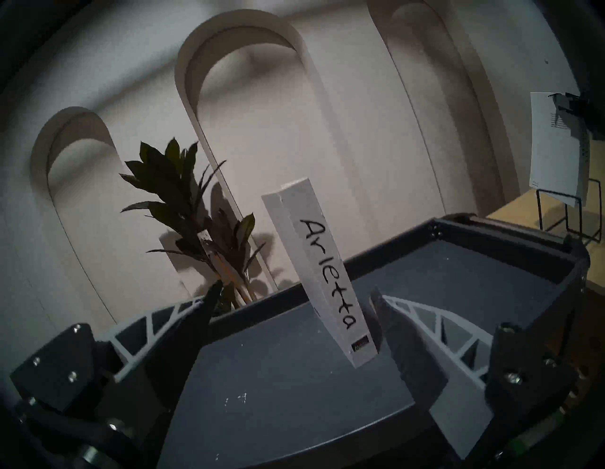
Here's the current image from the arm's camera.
Pixel column 396, row 76 is at a depth of 4.3 feet.
Pixel column 259, row 377 has a depth from the camera of 1.2 feet.
Of pixel column 297, row 251 and pixel column 71, row 227, the more distant from the viewpoint is pixel column 71, row 227.
In camera coordinates, pixel column 156, row 157 has a depth of 3.2 feet.
